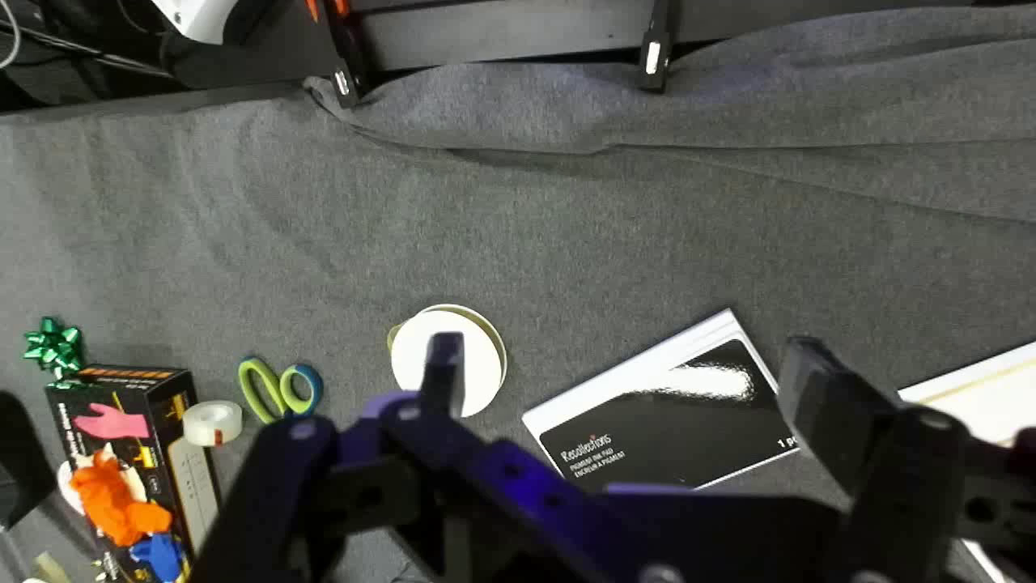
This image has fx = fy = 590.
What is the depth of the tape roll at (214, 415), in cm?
59.0
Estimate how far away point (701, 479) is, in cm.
49.9
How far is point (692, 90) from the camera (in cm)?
41.5
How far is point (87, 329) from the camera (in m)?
0.635
